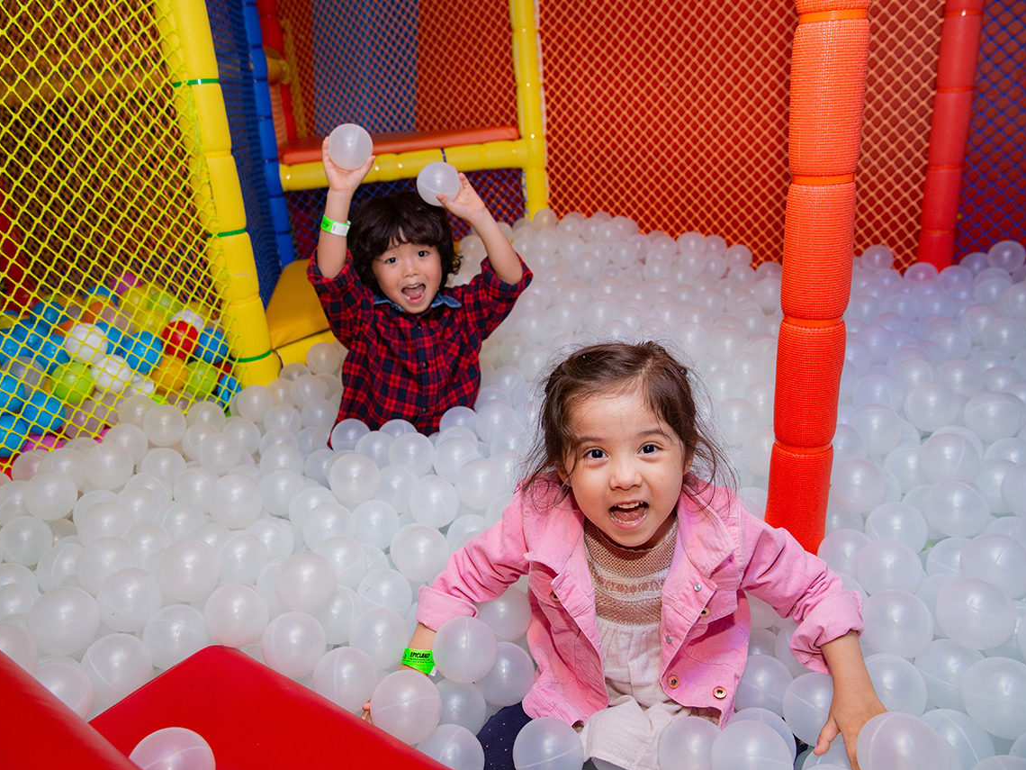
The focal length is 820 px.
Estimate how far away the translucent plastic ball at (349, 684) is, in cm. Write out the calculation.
Opposite edges: (318, 661), (373, 691)
Physical size ~ 9.6 cm
Size in the image = sqrt((373 - 318)**2 + (691 - 661)**2) = 63 px
Distance from the camera = focal length * physical size / size in the image = 820 * 9.6 / 63 = 125.0 cm
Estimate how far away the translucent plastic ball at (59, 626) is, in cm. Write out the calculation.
Opposite edges: (27, 621), (100, 621)
Physical size ~ 12.3 cm
Size in the image = 100 - 27 = 73 px
Distance from the camera = focal length * physical size / size in the image = 820 * 12.3 / 73 = 138.2 cm
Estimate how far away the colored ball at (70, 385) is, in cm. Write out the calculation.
Opposite edges: (73, 360), (73, 404)
Physical size ~ 12.1 cm
Size in the image = 404 - 360 = 44 px
Distance from the camera = focal length * physical size / size in the image = 820 * 12.1 / 44 = 225.5 cm
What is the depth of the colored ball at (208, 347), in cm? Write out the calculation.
Opposite edges: (214, 325), (214, 364)
Physical size ~ 11.1 cm
Size in the image = 364 - 325 = 39 px
Distance from the camera = focal length * physical size / size in the image = 820 * 11.1 / 39 = 233.4 cm
